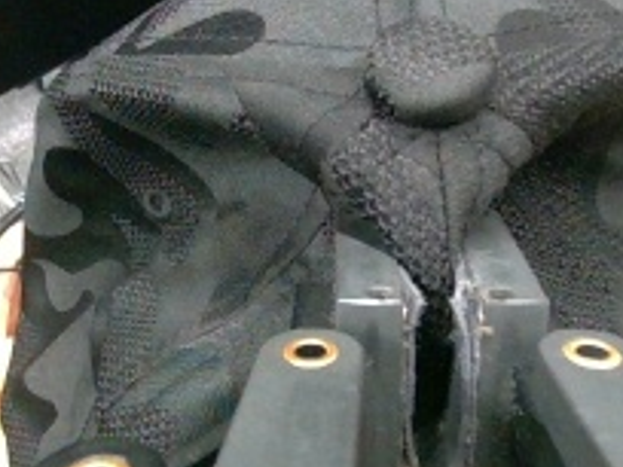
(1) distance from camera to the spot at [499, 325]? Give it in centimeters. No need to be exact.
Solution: 8 centimeters
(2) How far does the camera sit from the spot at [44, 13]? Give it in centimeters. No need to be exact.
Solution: 139 centimeters
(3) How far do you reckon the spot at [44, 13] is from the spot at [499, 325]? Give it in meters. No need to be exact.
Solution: 1.51 meters
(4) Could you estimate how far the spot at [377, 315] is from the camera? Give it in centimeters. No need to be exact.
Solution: 8 centimeters
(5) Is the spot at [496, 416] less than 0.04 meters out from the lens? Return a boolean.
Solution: False
